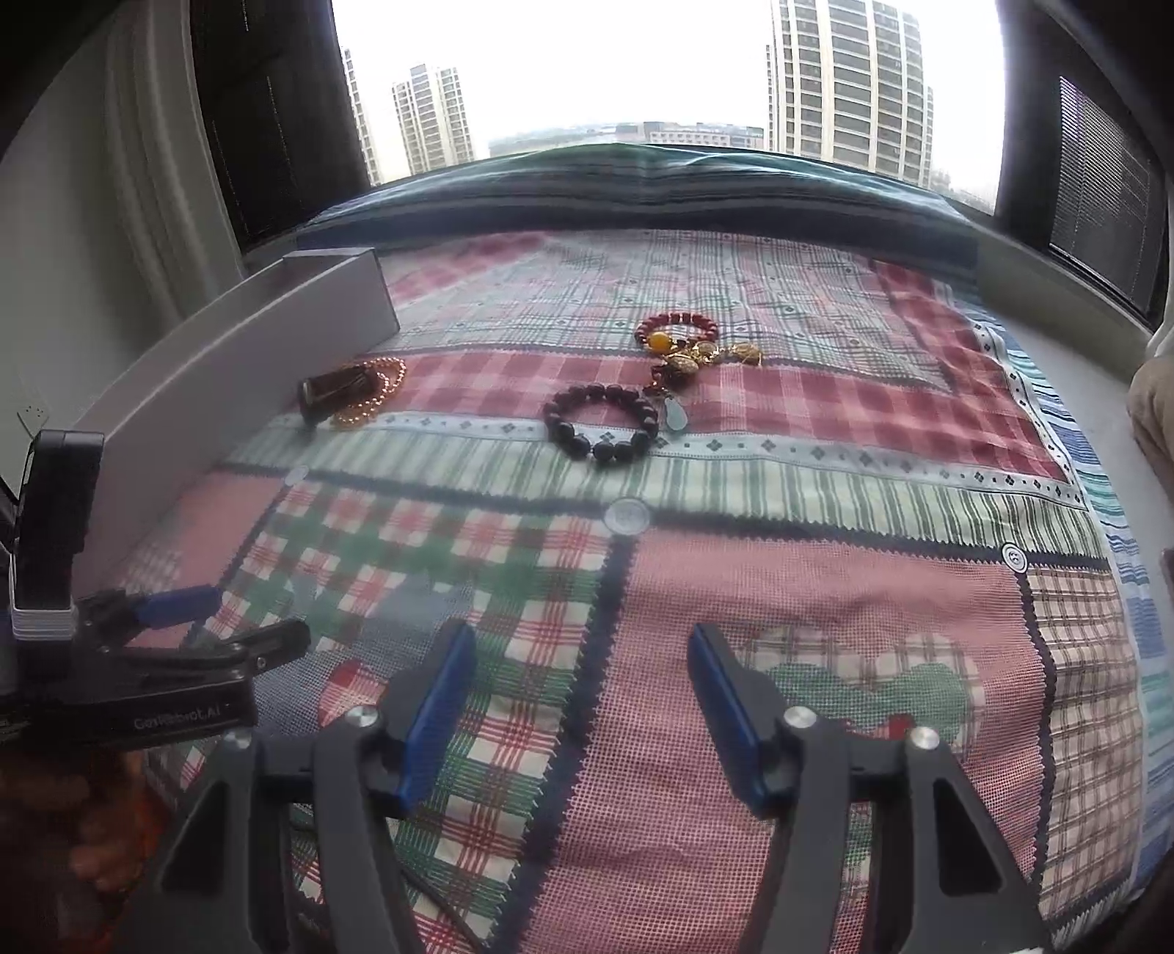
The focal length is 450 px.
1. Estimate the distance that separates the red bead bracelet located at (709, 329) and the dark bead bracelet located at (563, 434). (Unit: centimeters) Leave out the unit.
17.4
